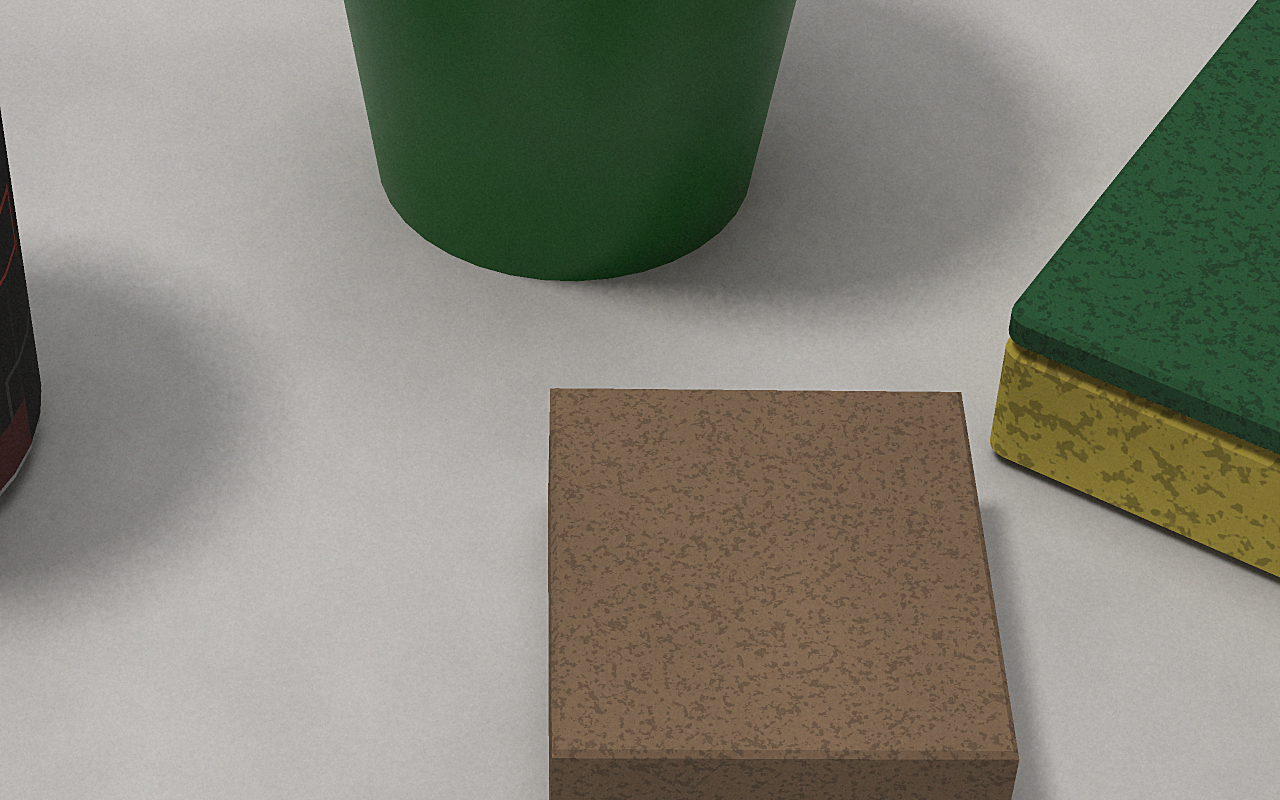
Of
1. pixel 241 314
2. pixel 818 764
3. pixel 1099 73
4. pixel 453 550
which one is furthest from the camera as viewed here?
pixel 1099 73

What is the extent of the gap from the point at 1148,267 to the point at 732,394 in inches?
2.67

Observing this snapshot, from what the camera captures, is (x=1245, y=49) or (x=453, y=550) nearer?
(x=453, y=550)

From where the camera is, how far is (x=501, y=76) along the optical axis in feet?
1.414

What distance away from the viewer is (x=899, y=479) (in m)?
0.400

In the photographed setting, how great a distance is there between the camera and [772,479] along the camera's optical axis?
39.9 cm

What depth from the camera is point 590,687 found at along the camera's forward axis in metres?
0.370

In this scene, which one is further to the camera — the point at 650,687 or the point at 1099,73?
the point at 1099,73

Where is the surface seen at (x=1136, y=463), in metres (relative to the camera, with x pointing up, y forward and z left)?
(-0.009, 0.422, -0.074)

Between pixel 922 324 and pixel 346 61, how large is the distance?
118mm

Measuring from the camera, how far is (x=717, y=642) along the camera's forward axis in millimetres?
376

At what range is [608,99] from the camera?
0.434 metres

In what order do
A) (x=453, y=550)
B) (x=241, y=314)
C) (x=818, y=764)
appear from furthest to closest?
(x=241, y=314) → (x=453, y=550) → (x=818, y=764)

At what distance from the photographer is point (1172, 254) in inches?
16.91

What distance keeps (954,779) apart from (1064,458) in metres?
0.078

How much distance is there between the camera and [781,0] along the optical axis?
442 millimetres

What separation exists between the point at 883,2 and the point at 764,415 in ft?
0.467

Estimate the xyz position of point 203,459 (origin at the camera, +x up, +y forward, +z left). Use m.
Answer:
(-0.009, 0.432, 0.066)

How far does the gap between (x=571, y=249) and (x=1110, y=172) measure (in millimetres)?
99

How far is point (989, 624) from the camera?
1.248 ft

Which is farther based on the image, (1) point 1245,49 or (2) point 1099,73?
(2) point 1099,73

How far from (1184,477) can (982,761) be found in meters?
0.074

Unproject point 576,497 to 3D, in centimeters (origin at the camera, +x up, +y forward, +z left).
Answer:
(-1.4, 39.5, 0.9)
